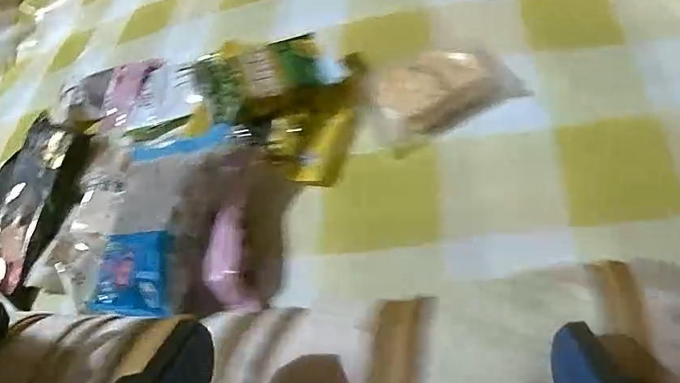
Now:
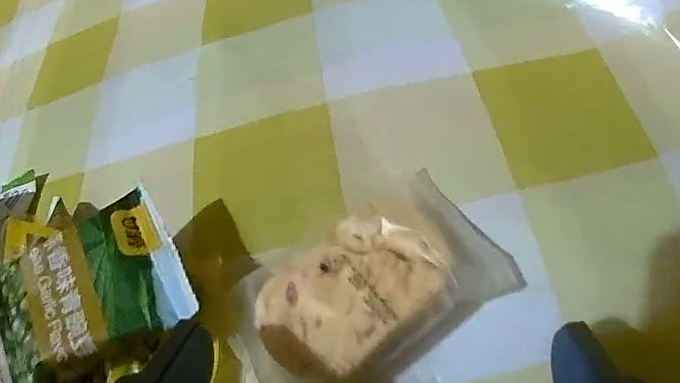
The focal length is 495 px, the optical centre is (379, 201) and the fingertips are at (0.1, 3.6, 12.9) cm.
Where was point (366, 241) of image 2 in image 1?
[439, 58]
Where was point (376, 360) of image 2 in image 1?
[436, 109]
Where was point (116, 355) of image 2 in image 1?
[290, 104]
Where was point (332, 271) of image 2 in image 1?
[419, 69]
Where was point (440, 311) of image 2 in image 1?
[477, 91]
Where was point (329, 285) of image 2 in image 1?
[416, 75]
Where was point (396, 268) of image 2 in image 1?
[453, 68]
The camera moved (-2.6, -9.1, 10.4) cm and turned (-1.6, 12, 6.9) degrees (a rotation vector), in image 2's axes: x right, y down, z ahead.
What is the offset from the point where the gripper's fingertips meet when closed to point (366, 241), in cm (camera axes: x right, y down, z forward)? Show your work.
Match in image 1: (439, 58)
Lens distortion: small
Without the rotation = (439, 58) rotated by (1.6, -12, -6.9) degrees = (317, 43)
Disparity in y = 43 - 241 = -198 px
Pixels from centre = 43 - 201 = -158 px
Depth = (focal length * move down - pixels from centre * move ahead) / disparity = (495 * (-9.1) - (-158) * 10.4) / (-198) = (-4504.5 - (-1643.2)) / (-198) = -2861.3 / (-198) = 14.5 cm
Right of the camera = (x - centre x) * depth / focal length = (366 - 379) * 14.5 / 495 = -0.4 cm
Down from the camera = (y - centre y) * depth / focal length = (241 - 201) * 14.5 / 495 = 1.2 cm
Offset = (right, down, depth) - fingertips = (-0.4, 1.2, 14.5) - (0.1, 3.6, 12.9) = (-0.5, -2.4, 1.6) cm
If I closed now, would that point be between the fingertips? no
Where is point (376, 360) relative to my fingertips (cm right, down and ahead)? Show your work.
Match in image 1: (436, 109)
Lens distortion: small
Without the rotation = (436, 109) rotated by (1.6, -12, -6.9) degrees = (320, 95)
Disparity in y = 95 - 360 = -265 px
Pixels from centre = 95 - 201 = -106 px
Depth = (focal length * move down - pixels from centre * move ahead) / disparity = (495 * (-9.1) - (-106) * 10.4) / (-265) = (-4504.5 - (-1102.4)) / (-265) = -3402.1 / (-265) = 12.8 cm
Right of the camera: about -0.1 cm
Down from the camera: about 4.3 cm
Offset = (right, down, depth) - fingertips = (-0.1, 4.3, 12.8) - (0.1, 3.6, 12.9) = (-0.2, 0.7, -0.1) cm
If I closed now, would that point be between the fingertips? yes
